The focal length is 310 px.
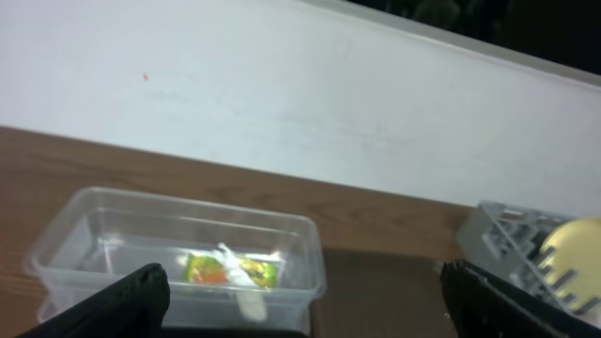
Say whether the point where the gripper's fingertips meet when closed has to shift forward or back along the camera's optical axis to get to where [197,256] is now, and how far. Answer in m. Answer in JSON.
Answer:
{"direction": "forward", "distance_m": 0.341}

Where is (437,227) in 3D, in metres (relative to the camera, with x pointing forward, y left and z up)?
(0.697, -0.308, -0.134)

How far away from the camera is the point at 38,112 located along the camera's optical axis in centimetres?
58.9

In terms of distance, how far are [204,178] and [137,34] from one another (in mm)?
286

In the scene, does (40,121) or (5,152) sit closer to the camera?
(5,152)

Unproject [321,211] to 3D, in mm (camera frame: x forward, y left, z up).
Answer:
(635, -39, -88)

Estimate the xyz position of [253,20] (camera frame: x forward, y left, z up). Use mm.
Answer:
(526, 86, 258)

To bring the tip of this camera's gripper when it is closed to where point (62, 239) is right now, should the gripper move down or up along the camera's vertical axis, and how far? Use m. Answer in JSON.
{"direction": "down", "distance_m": 0.048}

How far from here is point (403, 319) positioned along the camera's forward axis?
469mm

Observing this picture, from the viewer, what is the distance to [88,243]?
0.413m

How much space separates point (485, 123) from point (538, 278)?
0.335 m

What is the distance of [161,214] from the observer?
426 mm

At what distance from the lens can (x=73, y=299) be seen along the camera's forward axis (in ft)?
1.079

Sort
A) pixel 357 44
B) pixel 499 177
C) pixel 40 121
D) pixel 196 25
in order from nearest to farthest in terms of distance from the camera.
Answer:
pixel 196 25 → pixel 357 44 → pixel 40 121 → pixel 499 177

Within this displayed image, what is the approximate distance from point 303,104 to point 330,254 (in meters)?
0.296

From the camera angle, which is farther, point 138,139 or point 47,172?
point 138,139

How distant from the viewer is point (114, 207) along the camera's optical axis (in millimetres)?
410

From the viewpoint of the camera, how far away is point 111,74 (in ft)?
1.836

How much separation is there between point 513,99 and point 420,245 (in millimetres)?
369

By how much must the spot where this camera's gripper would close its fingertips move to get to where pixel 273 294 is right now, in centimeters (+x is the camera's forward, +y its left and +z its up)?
(25.3, 3.2, -10.9)

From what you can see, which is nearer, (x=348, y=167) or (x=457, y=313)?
(x=457, y=313)

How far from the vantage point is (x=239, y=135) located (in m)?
0.648

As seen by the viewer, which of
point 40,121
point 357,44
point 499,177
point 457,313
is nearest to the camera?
point 457,313

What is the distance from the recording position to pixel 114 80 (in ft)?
1.855

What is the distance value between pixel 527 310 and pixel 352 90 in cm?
57.9

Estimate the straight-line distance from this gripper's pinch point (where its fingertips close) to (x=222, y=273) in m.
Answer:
0.369

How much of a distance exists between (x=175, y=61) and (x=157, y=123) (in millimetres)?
137
